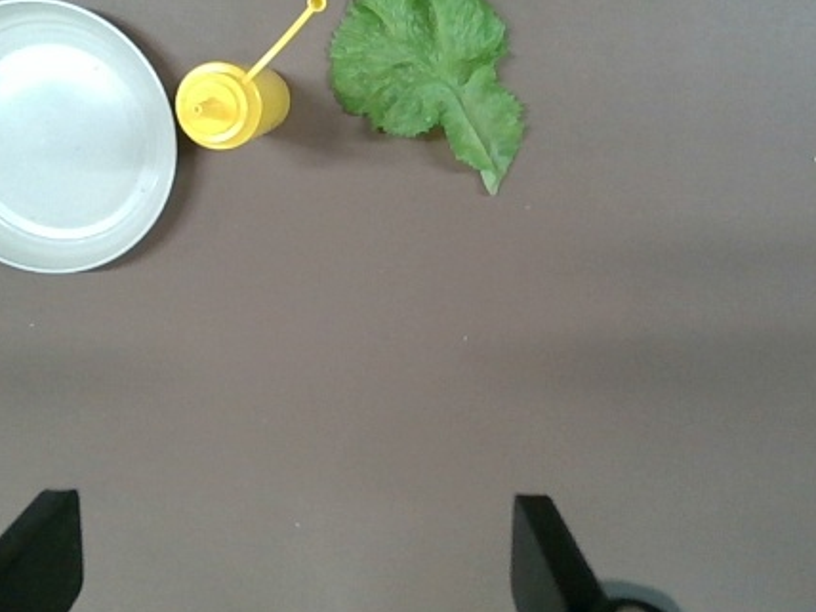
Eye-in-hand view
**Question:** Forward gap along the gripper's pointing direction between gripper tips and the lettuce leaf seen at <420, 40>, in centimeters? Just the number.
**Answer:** 36.6

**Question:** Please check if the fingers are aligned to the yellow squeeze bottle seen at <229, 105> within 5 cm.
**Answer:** No

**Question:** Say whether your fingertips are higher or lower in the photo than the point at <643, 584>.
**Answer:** Higher

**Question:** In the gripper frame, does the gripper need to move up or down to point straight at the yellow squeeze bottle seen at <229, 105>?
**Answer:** up

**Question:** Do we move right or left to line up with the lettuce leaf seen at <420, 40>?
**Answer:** right

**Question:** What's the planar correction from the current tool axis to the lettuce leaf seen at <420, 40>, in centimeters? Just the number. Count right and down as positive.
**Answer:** [6.2, -15.8]

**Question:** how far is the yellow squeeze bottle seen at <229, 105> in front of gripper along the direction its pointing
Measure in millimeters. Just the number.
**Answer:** 241

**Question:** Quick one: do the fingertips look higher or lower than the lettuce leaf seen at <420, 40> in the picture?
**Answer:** Lower

